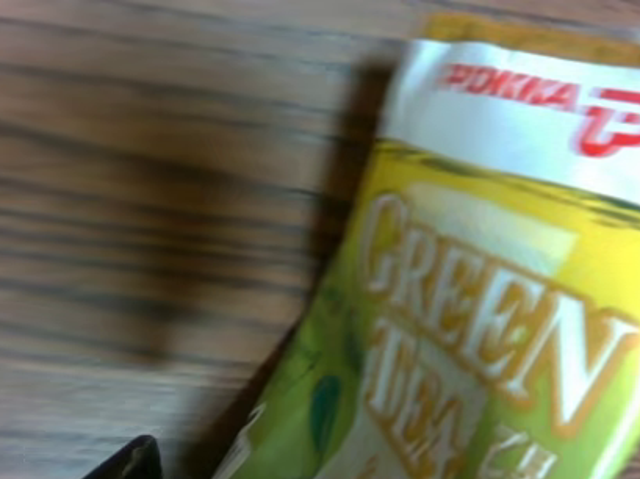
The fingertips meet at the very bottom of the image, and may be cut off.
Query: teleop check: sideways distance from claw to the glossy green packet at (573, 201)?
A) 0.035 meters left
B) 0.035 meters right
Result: B
